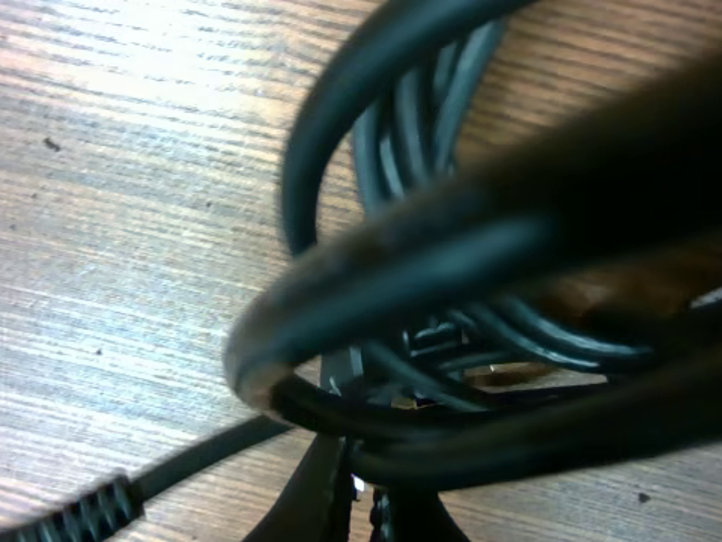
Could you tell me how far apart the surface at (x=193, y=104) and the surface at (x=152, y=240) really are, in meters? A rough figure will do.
A straight line from the surface at (x=193, y=104) to the surface at (x=152, y=240) would be 0.04 meters long.
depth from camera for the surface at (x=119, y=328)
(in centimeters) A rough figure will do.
From the lens, the surface at (x=119, y=328) is about 13 centimeters away.
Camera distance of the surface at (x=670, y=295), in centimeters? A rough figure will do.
The estimated depth of the surface at (x=670, y=295) from the camera is 11 centimeters.
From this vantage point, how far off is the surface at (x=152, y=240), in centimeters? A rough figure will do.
The distance between the lens and the surface at (x=152, y=240) is 12 centimeters.
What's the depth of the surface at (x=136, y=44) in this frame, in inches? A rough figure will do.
Measured from the camera, the surface at (x=136, y=44) is 4 inches away.
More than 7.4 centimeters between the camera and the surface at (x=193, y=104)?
Yes
